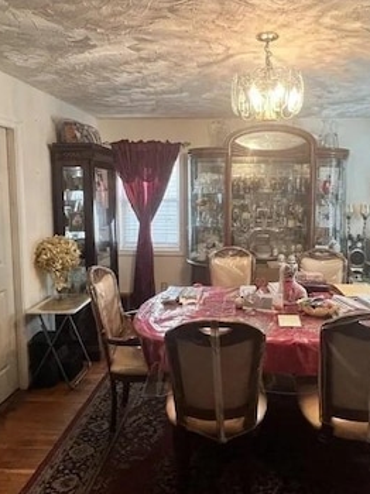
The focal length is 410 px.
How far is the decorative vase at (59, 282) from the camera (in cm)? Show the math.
Edge pixels: (58, 269), (58, 296)
Actual size ≈ 22.7 cm
Size in the image = 296 - 269 = 27 px
Depth = focal length · actual size / size in the image = 410 · 22.7 / 27 = 344.7 cm
